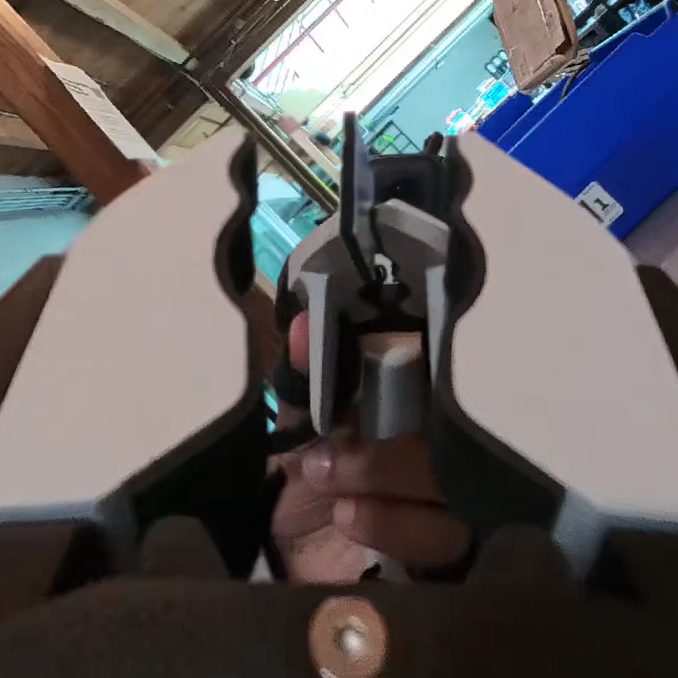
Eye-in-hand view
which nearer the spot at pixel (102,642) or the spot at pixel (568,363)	the spot at pixel (102,642)
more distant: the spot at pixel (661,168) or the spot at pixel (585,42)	the spot at pixel (585,42)
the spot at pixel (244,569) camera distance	283 mm
